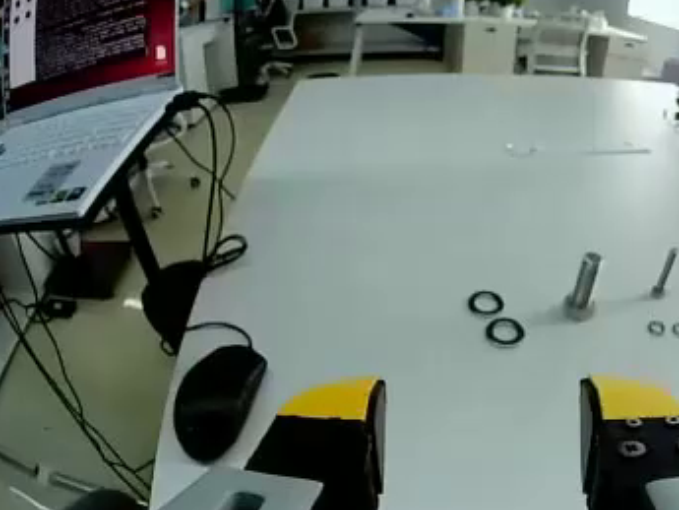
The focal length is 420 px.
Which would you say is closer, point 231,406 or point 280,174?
point 231,406

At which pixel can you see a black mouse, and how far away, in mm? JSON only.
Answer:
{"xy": [219, 398], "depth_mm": 306}

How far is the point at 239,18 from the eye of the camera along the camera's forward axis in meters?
3.405

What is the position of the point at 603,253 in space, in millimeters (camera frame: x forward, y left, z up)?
(418, -303, -4)

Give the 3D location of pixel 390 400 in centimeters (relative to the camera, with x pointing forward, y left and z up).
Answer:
(31.5, -3.4, -11.4)

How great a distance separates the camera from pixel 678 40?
216.3cm

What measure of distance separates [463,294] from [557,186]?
290 millimetres

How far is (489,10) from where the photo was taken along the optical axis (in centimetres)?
292.0

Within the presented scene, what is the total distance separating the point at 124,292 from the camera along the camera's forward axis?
179.5cm

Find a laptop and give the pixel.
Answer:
[77, 93]

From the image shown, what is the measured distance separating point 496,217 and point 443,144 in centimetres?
25.9

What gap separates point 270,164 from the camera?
27.60 inches

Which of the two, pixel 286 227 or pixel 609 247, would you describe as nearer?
pixel 609 247

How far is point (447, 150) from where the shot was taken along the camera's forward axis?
27.13 inches

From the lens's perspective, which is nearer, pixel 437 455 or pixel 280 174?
pixel 437 455

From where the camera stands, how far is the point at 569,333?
33.4 cm

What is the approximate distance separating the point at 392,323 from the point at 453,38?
11.331 feet

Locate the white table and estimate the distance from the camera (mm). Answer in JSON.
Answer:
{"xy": [412, 191], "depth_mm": 581}

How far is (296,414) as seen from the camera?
0.102 metres

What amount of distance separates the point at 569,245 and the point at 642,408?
0.423m
